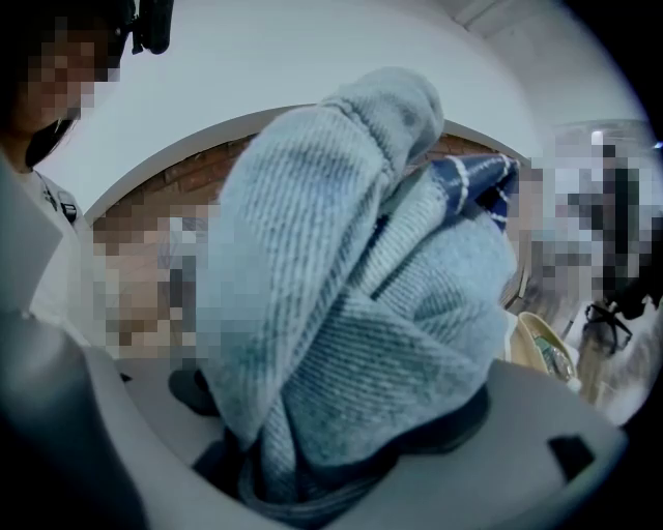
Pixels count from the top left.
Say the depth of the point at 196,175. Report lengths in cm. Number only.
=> 35.5
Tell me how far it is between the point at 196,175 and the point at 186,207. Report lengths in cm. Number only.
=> 10.3
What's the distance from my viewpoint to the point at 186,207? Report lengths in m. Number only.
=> 0.373
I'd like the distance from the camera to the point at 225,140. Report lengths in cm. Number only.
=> 31.2
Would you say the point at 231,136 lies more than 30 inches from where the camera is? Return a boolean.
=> false
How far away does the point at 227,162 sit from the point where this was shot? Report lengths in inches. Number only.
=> 14.6
